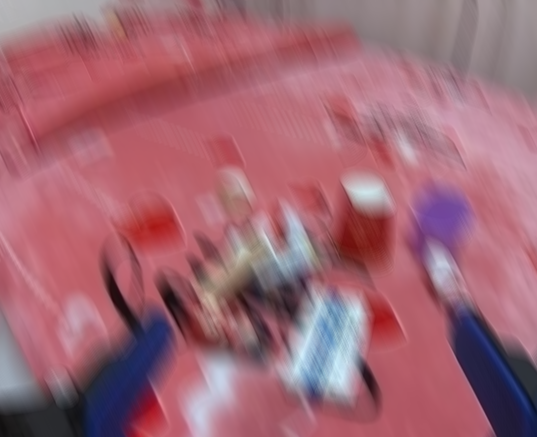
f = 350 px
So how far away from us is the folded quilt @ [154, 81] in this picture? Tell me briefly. Roughly 32.8 in from the viewpoint.
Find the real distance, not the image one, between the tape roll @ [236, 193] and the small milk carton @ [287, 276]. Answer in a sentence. That's roughly 6.7 in.
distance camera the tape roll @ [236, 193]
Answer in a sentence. The camera is 18.7 in from the tape roll @ [236, 193].
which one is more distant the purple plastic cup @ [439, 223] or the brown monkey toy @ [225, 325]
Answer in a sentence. The purple plastic cup is farther.
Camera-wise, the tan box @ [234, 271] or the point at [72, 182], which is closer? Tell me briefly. The tan box @ [234, 271], I think.
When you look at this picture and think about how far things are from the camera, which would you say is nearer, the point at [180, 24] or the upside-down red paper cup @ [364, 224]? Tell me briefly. Closer: the upside-down red paper cup @ [364, 224]
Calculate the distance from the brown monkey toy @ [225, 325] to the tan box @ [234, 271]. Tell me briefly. approx 2.3 in
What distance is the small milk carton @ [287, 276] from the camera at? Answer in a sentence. I'd estimate 13.7 in.
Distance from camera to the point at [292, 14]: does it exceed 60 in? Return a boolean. true
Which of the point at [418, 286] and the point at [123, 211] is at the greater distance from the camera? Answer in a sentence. That would be the point at [123, 211].
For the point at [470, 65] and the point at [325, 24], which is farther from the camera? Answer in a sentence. The more distant is the point at [325, 24].
